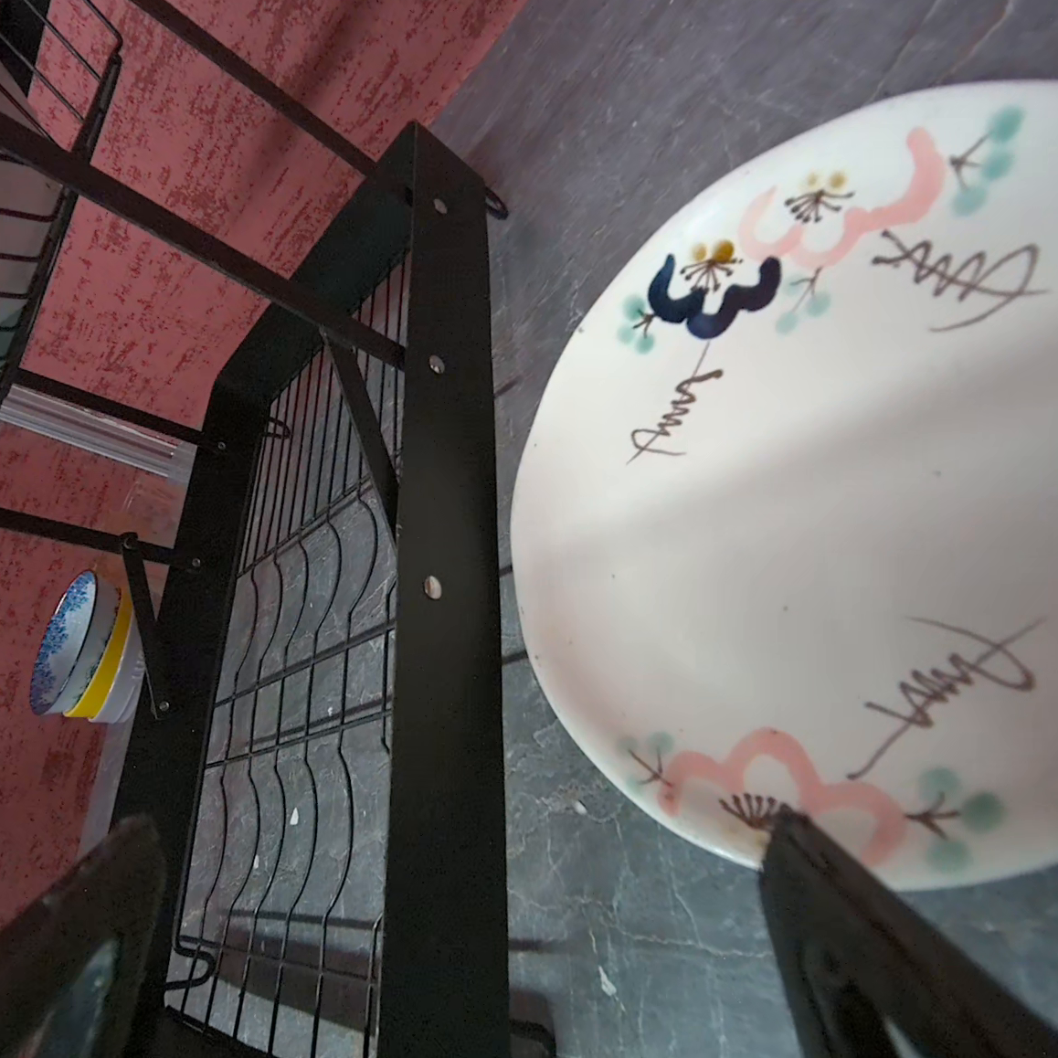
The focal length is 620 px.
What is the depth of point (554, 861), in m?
0.213
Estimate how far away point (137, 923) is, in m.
0.090
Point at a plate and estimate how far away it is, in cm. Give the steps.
Location: (929, 494)
Endpoints: (925, 91), (925, 887)
Size in pixels = 887 − 91 = 796 px
True size ≈ 18.2 cm
Distance = focal length × true size / size in pixels = 620 × 18.2 / 796 = 14.2 cm
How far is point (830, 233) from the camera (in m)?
0.188
